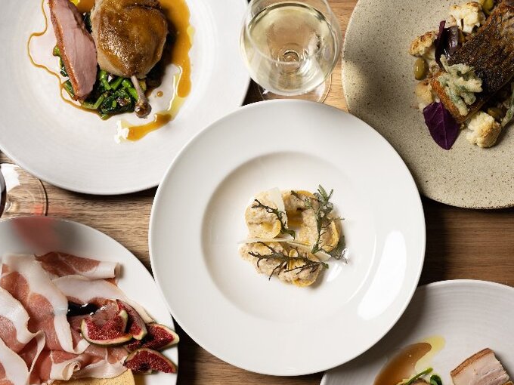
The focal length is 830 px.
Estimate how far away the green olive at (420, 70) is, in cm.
82.4
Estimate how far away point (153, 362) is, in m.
0.82
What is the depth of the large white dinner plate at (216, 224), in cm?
81.1
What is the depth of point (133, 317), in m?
0.83
